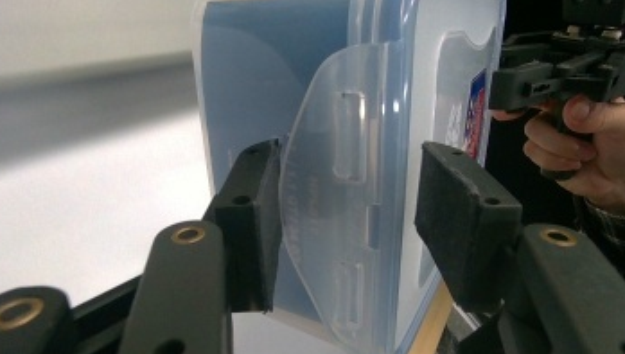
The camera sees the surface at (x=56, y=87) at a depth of 0.229 metres.
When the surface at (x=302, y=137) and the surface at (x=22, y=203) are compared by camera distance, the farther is the surface at (x=22, y=203).
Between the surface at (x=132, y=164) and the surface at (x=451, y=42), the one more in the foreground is the surface at (x=451, y=42).
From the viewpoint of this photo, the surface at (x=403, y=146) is 0.112 metres away.
